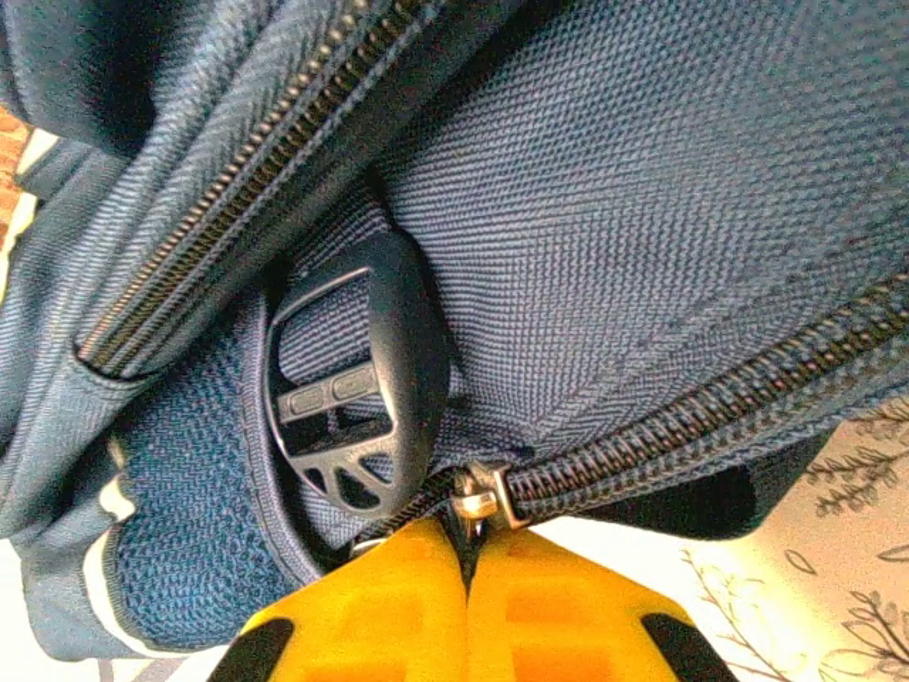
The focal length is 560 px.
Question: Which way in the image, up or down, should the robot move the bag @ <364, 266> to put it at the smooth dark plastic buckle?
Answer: Down.

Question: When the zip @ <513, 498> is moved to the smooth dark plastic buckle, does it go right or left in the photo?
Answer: Left.

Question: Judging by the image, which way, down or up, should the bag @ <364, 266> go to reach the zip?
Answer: Down.

